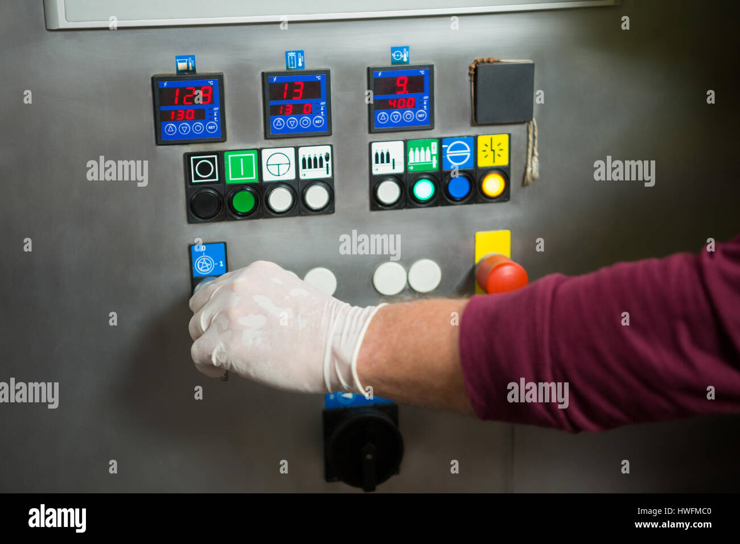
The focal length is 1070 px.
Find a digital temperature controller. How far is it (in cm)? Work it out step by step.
Pixel: (189, 108)
Endpoints: (154, 101), (225, 115)
Apparent size = √((225 - 154)² + (115 - 101)²) = 72 px
Physical size ≈ 6.8 cm
Depth = focal length × physical size / apparent size = 1070 × 6.8 / 72 = 101.1 cm
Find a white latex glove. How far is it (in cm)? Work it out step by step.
Pixel: (276, 332)
Endpoints: (191, 308), (358, 351)
Apparent size = √((358 - 191)² + (351 - 308)²) = 172 px
Physical size ≈ 15.8 cm
Depth = focal length × physical size / apparent size = 1070 × 15.8 / 172 = 98.3 cm
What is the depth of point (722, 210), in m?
1.11
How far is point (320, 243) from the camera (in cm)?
106.5
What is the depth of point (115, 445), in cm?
108.5
